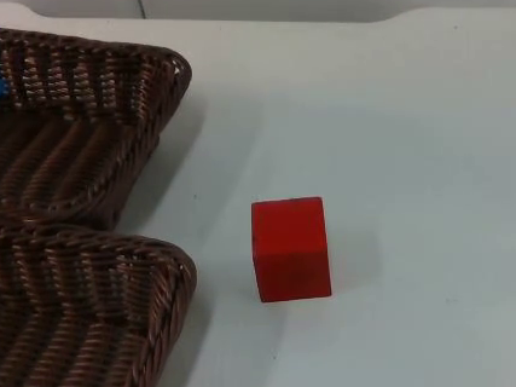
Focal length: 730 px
* **the red cube depth estimate:** 18.7 in
* **width of the red cube:** 1.9 in
* **the red cube len:** 2.6 in
